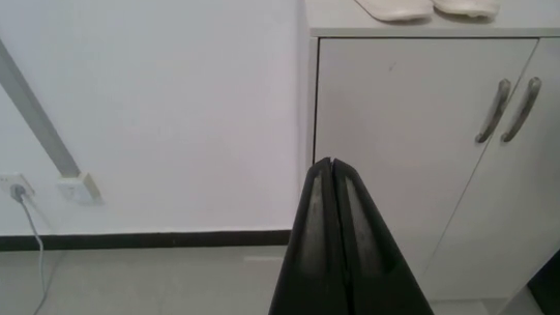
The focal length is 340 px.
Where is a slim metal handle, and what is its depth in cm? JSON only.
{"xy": [504, 85], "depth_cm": 32.5}
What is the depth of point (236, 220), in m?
0.78
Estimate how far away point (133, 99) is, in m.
0.56
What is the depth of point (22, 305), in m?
0.73
